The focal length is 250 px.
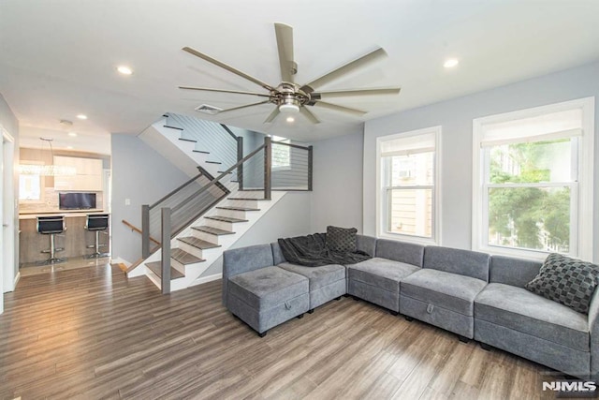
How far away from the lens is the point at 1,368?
6.76ft

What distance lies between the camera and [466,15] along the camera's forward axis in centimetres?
175

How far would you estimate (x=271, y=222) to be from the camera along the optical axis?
484 cm

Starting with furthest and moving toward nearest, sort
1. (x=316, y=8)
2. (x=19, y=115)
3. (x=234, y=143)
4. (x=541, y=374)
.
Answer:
(x=234, y=143), (x=19, y=115), (x=541, y=374), (x=316, y=8)

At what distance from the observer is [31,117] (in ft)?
13.2

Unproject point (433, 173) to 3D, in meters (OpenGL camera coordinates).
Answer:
(1.96, 0.38, -3.63)

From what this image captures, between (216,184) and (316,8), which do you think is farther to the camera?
(216,184)

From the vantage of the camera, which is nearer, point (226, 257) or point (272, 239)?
point (226, 257)

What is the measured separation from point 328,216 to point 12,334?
4713 mm

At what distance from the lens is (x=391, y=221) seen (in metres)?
4.16

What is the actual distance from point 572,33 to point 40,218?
8.15m

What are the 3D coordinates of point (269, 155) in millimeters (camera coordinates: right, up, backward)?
(-582, 841, -4750)

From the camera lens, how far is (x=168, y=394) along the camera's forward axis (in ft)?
5.92

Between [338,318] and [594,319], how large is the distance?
212cm

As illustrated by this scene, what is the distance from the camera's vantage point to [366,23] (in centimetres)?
182

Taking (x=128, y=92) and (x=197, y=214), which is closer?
(x=128, y=92)

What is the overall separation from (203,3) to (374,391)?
2.98 meters

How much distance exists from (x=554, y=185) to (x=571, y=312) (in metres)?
1.36

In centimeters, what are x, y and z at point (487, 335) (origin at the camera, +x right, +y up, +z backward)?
(175, -127, -232)

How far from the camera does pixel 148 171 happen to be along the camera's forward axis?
561 cm

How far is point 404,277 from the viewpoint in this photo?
119 inches

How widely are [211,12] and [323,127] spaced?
10.2 ft

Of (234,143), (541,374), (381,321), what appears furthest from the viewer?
(234,143)
